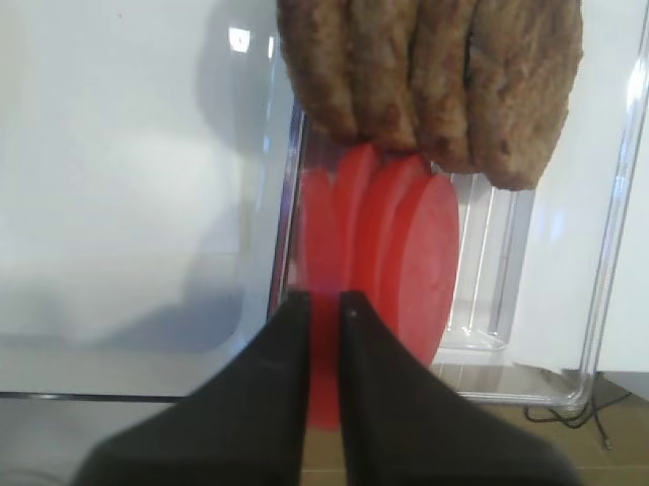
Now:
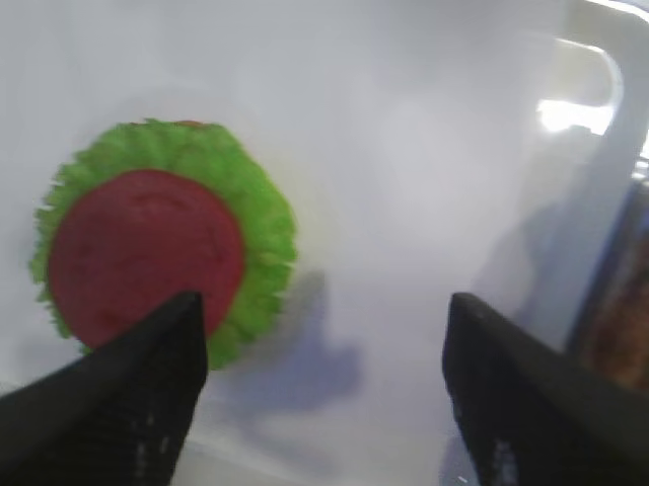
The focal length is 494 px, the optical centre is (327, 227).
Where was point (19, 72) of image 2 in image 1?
out of view
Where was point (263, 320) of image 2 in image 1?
out of view
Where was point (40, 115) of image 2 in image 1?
out of view
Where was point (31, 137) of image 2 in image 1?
out of view
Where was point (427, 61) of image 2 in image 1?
out of view
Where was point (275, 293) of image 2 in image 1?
out of view
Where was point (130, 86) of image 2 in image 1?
out of view
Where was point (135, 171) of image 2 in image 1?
out of view
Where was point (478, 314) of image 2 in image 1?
on the gripper
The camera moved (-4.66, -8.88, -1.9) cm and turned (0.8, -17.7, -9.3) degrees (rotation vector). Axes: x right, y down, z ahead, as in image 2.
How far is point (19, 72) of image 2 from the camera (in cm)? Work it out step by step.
Match in image 1: out of view, so can't triangulate
Depth by eye: about 23.5 cm
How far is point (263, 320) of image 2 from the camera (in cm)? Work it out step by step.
Match in image 1: out of view, so can't triangulate
Depth by eye: about 22.1 cm
